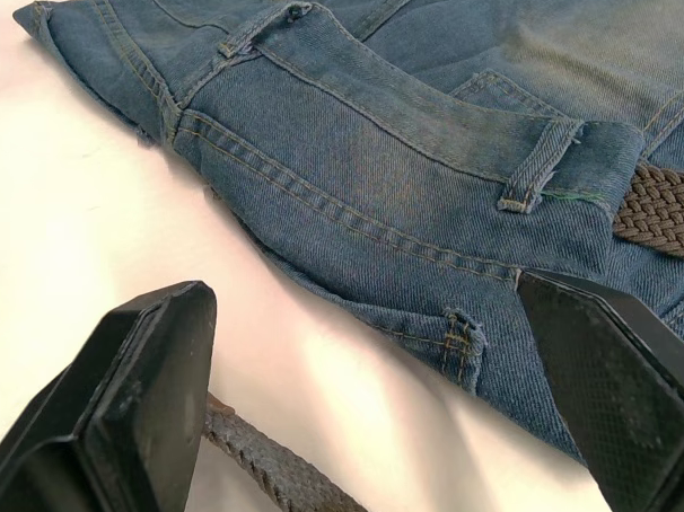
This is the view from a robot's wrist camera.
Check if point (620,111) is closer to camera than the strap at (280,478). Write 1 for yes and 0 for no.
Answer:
0
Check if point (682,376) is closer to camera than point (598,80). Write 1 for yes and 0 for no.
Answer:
1
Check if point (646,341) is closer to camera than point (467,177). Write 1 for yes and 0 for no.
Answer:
1
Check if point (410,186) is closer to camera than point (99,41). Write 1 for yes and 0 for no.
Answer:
1
